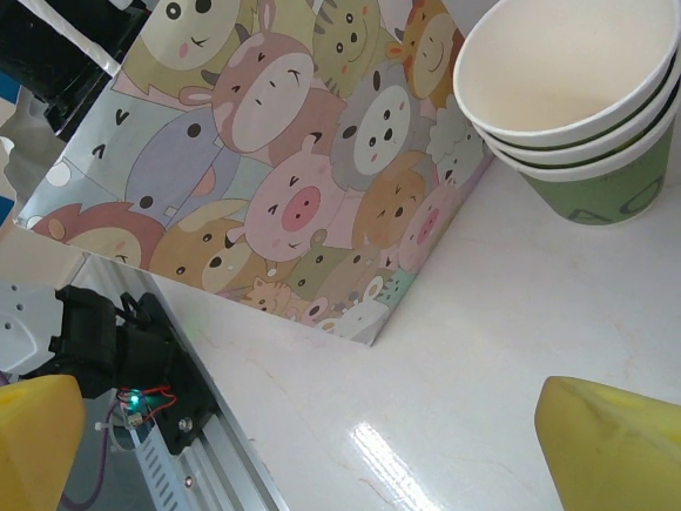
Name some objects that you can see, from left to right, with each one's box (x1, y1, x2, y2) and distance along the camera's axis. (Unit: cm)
green paper cup: [476, 58, 681, 168]; 19.3 cm
green paper cup: [491, 93, 681, 226]; 23.2 cm

